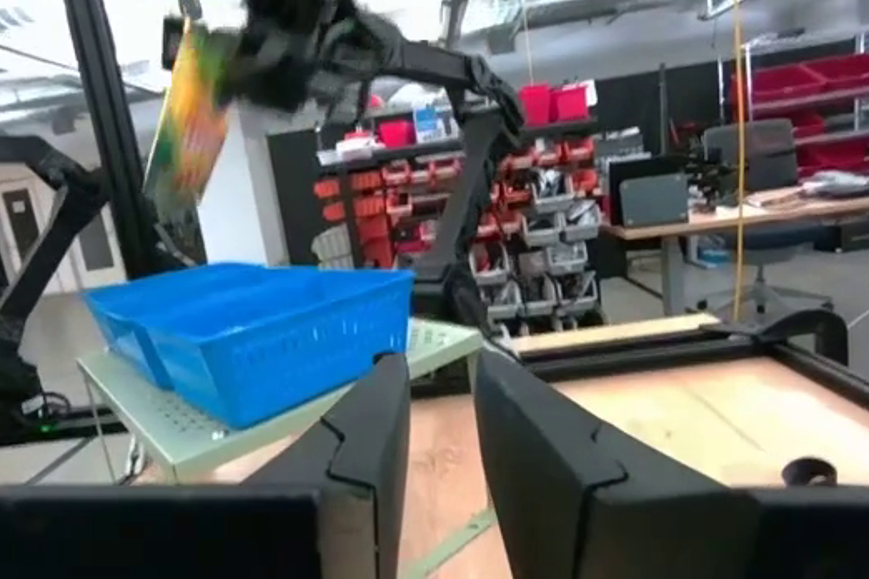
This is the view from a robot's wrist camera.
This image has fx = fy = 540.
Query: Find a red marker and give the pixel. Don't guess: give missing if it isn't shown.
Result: missing
Query: Find any tray. Give the pixel, then the depth in inches. Don't guess: give missing if it isn't shown.
Result: (260, 340), 10.8 inches
